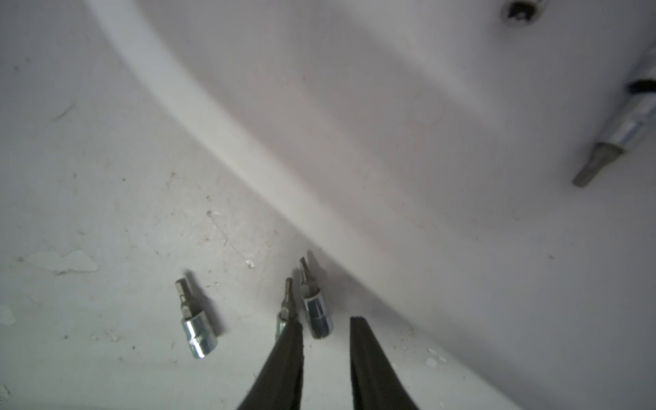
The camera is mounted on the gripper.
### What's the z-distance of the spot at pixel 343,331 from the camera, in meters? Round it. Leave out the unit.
0.11

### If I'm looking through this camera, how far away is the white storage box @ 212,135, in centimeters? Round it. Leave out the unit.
9

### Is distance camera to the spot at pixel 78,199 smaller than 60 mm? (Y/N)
N.

